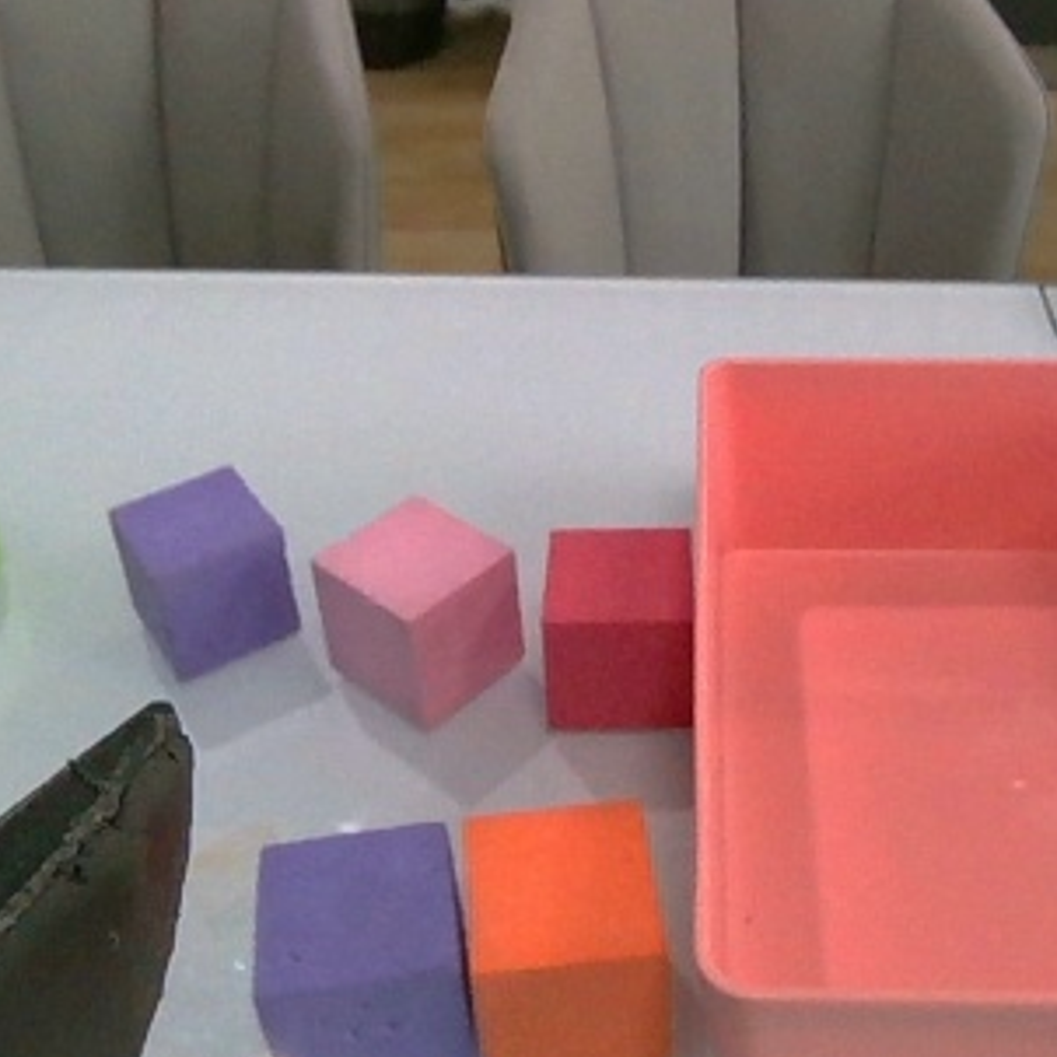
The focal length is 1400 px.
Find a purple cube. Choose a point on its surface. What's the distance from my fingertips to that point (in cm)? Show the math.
Where the fingertips would meet: pixel (761, 767), depth ≈ 10.0 cm
Purple cube: pixel (358, 925), depth ≈ 43.0 cm
Forward = object depth − fingertip depth = 43.0 − 10.0 = 33.0 cm
Right of the fingertips ≈ -9.8 cm
Down from the fingertips ≈ 12.3 cm
Distance = √(forward² + right² + down²) = √(33.0² + (-9.8)² + 12.3²) = 36.6 cm
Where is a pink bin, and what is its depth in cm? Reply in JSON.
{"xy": [1051, 638], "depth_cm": 62.8}
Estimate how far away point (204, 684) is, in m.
0.614
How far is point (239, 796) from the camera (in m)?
0.561
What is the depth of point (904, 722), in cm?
58.4
